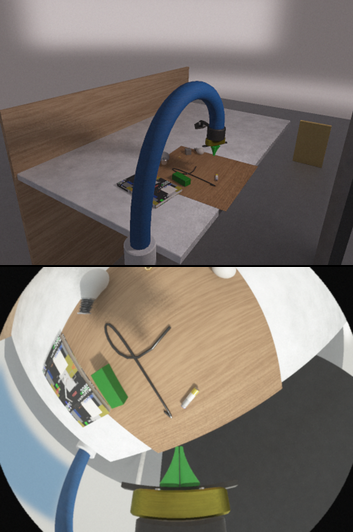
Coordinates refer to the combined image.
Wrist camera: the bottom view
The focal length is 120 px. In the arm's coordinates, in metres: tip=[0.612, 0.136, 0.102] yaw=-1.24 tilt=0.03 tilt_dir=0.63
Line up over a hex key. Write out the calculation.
Hex key: at (65, 392)
Going straight down, the gripper lands at: (178, 396)
Gap right in the picture ~ -0.267 m
Gap up in the picture ~ 0.028 m
Picture right, in the arm's axes = (cos(yaw), sin(yaw)) = (cos(-1.24), sin(-1.24)) = (0.325, -0.946)
Picture up, in the arm's axes = (-sin(yaw), cos(yaw)) = (0.946, 0.325)
Move = gap right * picture right + gap up * picture up = -0.267 * (0.325, -0.946) + 0.028 * (0.946, 0.325) = (-0.060, 0.262) m
Goal = tip + move = (0.612, 0.136) + (-0.060, 0.262) = (0.552, 0.398) m
Distance to move = sqrt((-0.060)**2 + 0.262**2) = 0.269 m
Lined up before moving (within 0.02 m)? 0.269 >= 0.02, so no
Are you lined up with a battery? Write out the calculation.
Battery: at (190, 397)
Going straight down, the gripper lands at: (178, 396)
Gap right in the picture ~ 0.020 m
Gap up in the picture ~ 0.004 m
Picture right, in the arm's axes = (cos(yaw), sin(yaw)) = (cos(-1.24), sin(-1.24)) = (0.325, -0.946)
Picture up, in the arm's axes = (-sin(yaw), cos(yaw)) = (0.946, 0.325)
Move = gap right * picture right + gap up * picture up = 0.020 * (0.325, -0.946) + 0.004 * (0.946, 0.325) = (0.010, -0.018) m
Goal = tip + move = (0.612, 0.136) + (0.010, -0.018) = (0.622, 0.118) m
Distance to move = sqrt(0.010**2 + (-0.018)**2) = 0.021 m
Lined up (within 0.02 m)? 0.021 >= 0.02, so no
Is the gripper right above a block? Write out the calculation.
Block: at (109, 386)
Going straight down, the gripper lands at: (178, 396)
Gap right in the picture ~ -0.113 m
Gap up in the picture ~ 0.039 m
Picture right, in the arm's axes = (cos(yaw), sin(yaw)) = (cos(-1.24), sin(-1.24)) = (0.325, -0.946)
Picture up, in the arm's axes = (-sin(yaw), cos(yaw)) = (0.946, 0.325)
Move = gap right * picture right + gap up * picture up = -0.113 * (0.325, -0.946) + 0.039 * (0.946, 0.325) = (0.000, 0.120) m
Goal = tip + move = (0.612, 0.136) + (0.000, 0.120) = (0.612, 0.256) m
Distance to move = sqrt(0.000**2 + 0.120**2) = 0.120 m
Lined up (within 0.02 m)? 0.120 >= 0.02, so no
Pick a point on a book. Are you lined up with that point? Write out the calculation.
Book: at (75, 383)
Going straight down, the gripper lands at: (178, 396)
Gap right in the picture ~ -0.216 m
Gap up in the picture ~ 0.047 m
Picture right, in the arm's axes = (cos(yaw), sin(yaw)) = (cos(-1.24), sin(-1.24)) = (0.325, -0.946)
Picture up, in the arm's axes = (-sin(yaw), cos(yaw)) = (0.946, 0.325)
Move = gap right * picture right + gap up * picture up = -0.216 * (0.325, -0.946) + 0.047 * (0.946, 0.325) = (-0.026, 0.220) m
Goal = tip + move = (0.612, 0.136) + (-0.026, 0.220) = (0.586, 0.356) m
Distance to move = sqrt((-0.026)**2 + 0.220**2) = 0.222 m
Lined up (within 0.02 m)? 0.222 >= 0.02, so no
